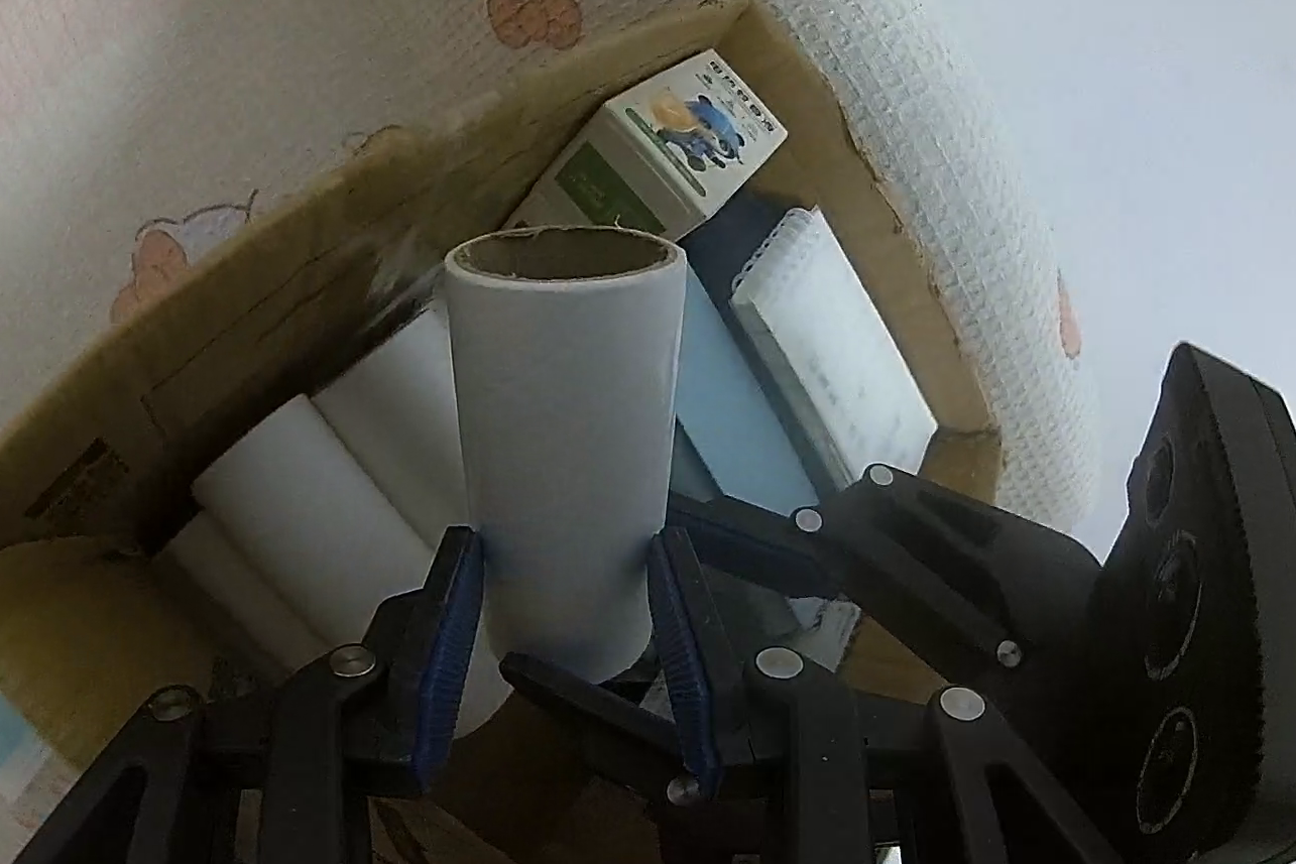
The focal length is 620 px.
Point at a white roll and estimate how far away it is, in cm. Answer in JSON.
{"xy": [567, 323], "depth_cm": 8.8}
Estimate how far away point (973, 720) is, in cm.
6.0
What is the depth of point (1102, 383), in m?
0.28
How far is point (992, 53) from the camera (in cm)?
22.9
